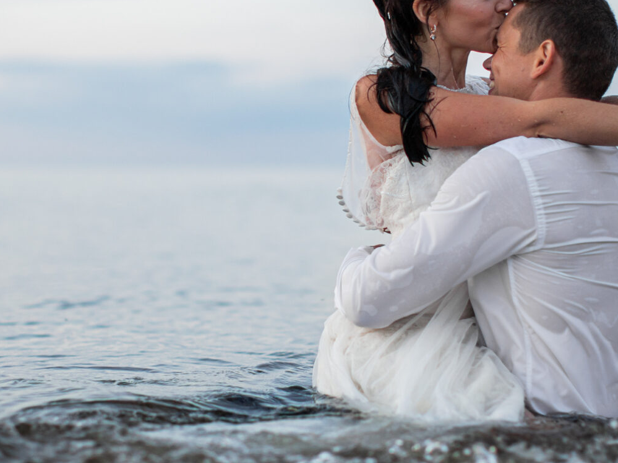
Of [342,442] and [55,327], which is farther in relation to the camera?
[55,327]

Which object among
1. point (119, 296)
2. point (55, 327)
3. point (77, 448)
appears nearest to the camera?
point (77, 448)

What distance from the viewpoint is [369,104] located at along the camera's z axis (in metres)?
3.56

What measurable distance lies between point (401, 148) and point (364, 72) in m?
0.41

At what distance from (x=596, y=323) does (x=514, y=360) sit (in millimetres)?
348

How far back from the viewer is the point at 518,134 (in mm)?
3242

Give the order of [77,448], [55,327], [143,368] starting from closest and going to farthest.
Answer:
1. [77,448]
2. [143,368]
3. [55,327]

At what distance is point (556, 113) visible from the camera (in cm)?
312

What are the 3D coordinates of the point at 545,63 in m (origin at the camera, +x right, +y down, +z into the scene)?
(0.89, -0.63, 3.28)

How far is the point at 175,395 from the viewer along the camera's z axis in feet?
14.8

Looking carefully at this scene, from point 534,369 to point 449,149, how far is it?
922 millimetres

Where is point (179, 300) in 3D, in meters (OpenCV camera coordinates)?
(-1.32, 0.71, 8.92)

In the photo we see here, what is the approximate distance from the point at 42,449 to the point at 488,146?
6.43ft

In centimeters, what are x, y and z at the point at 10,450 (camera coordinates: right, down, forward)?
(-107, 78, 314)

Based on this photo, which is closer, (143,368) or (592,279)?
(592,279)

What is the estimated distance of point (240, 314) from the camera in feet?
26.9

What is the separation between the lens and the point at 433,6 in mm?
3672

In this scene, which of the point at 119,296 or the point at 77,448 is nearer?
the point at 77,448

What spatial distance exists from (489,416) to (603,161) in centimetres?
104

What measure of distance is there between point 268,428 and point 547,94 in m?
1.69

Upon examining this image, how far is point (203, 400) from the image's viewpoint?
4.37 meters

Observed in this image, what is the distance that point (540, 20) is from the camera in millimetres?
3285

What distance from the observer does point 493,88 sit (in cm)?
360
